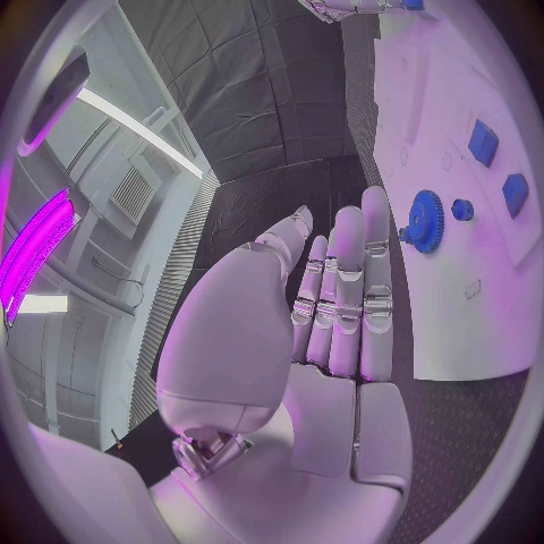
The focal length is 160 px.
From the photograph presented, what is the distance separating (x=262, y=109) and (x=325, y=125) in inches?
18.33

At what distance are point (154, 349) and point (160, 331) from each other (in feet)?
0.525

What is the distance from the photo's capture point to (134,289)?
4.771 ft

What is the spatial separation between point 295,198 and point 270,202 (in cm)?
21.4

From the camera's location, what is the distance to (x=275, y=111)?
2.886 feet

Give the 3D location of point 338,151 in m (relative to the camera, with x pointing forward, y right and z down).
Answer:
(1.013, 0.511, -0.768)

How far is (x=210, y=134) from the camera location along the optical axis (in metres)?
1.103

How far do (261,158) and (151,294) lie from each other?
1.693 m

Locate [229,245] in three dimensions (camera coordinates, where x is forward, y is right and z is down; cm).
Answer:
(124.0, -36.2, -18.4)

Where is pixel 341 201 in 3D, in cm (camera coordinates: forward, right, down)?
(90.2, 44.1, -37.3)

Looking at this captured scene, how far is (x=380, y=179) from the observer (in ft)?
0.861

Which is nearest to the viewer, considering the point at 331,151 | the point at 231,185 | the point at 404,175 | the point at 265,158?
the point at 404,175

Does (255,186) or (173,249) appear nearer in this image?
(255,186)

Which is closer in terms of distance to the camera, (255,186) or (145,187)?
(255,186)

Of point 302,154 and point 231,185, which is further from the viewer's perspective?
point 231,185

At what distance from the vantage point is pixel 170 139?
189.2 centimetres

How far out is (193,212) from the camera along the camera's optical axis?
5.858 feet

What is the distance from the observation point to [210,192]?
1.782 m

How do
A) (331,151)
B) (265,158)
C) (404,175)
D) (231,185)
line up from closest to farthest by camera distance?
1. (404,175)
2. (331,151)
3. (265,158)
4. (231,185)

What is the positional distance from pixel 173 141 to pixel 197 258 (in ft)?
6.761

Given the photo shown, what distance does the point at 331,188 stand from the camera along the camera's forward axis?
969 millimetres

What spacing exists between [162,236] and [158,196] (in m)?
0.736

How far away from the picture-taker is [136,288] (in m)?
1.463
